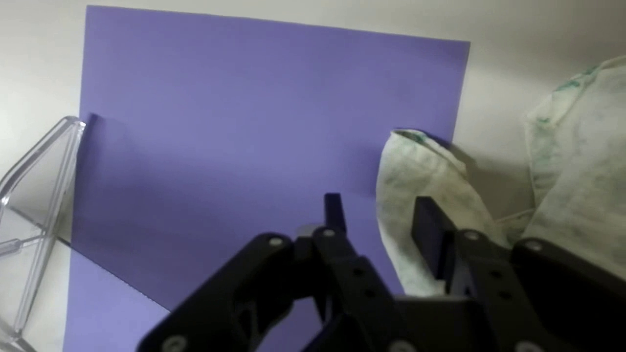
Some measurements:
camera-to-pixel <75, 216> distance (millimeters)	275
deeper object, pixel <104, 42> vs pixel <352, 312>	pixel <104, 42>
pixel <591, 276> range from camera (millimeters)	104
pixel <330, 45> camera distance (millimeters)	223
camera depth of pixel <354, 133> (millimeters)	225
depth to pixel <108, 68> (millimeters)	256
